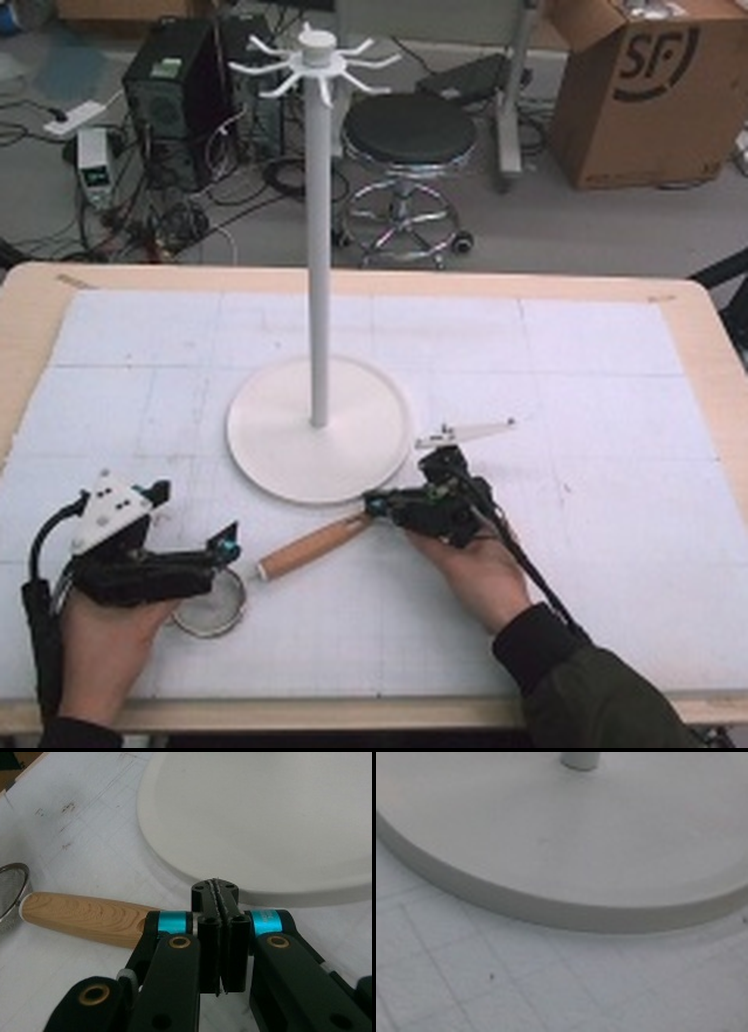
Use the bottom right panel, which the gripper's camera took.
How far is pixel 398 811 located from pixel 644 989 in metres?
0.122

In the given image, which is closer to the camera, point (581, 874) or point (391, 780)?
point (581, 874)

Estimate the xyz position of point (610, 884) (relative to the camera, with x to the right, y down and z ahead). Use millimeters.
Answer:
(18, -3, 202)

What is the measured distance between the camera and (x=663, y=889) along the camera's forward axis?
0.204 m

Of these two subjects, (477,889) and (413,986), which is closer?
(413,986)

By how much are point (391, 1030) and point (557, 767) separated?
0.510 feet

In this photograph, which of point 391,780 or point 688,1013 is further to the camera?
point 391,780

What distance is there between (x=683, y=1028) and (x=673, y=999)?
0.038 feet

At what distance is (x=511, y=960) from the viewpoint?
0.181 meters

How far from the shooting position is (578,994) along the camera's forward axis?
175 mm

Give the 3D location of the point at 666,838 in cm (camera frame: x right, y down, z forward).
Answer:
(4.5, -2.3, 23.1)

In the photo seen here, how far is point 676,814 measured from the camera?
246 millimetres

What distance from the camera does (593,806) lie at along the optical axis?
0.241 metres

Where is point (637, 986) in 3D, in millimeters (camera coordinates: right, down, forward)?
(26, 32, 181)

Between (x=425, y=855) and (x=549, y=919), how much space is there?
0.053m

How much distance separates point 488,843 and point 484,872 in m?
0.018

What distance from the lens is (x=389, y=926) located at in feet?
0.604

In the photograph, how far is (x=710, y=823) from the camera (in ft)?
0.803

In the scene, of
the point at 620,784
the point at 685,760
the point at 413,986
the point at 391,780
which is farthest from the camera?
the point at 685,760

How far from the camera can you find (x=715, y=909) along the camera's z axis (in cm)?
21.0

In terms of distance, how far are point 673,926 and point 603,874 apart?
0.109ft

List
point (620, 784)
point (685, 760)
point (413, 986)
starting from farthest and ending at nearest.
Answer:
1. point (685, 760)
2. point (620, 784)
3. point (413, 986)

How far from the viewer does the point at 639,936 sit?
0.200 metres
